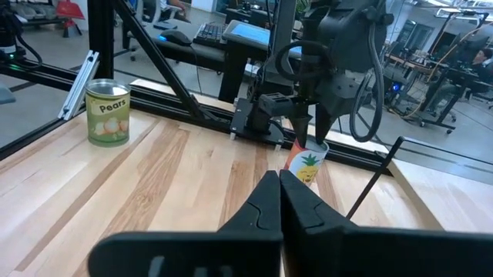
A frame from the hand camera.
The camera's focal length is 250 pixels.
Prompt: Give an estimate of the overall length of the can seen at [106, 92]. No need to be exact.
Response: It's about 12 centimeters long.

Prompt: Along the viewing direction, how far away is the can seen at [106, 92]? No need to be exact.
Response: It's 40 centimeters away.

